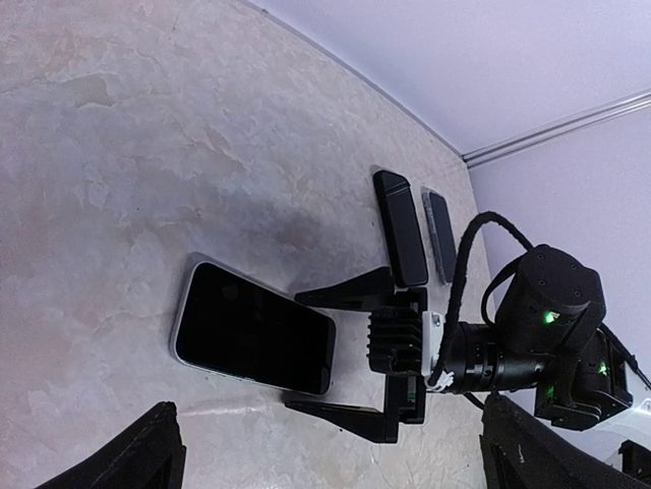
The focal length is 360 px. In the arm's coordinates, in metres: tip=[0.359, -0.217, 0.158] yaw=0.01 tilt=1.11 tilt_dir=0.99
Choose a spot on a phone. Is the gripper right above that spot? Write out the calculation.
Phone: pixel (240, 330)
Going straight down, the gripper lands at: (148, 394)
Offset right in the picture ≈ 0.063 m
Offset up in the picture ≈ 0.049 m
Picture right, in the arm's axes = (cos(yaw), sin(yaw)) = (cos(0.01), sin(0.01)) = (1.000, 0.010)
Picture up, in the arm's axes = (-sin(yaw), cos(yaw)) = (-0.010, 1.000)
Move = offset right * picture right + offset up * picture up = 0.063 * (1.000, 0.010) + 0.049 * (-0.010, 1.000) = (0.063, 0.050) m
Goal = tip + move = (0.359, -0.217) + (0.063, 0.050) = (0.422, -0.167) m
Length of the move = sqrt(0.063^2 + 0.050^2) = 0.080 m
Lined up (within 0.02 m)? 0.080 >= 0.02, so no
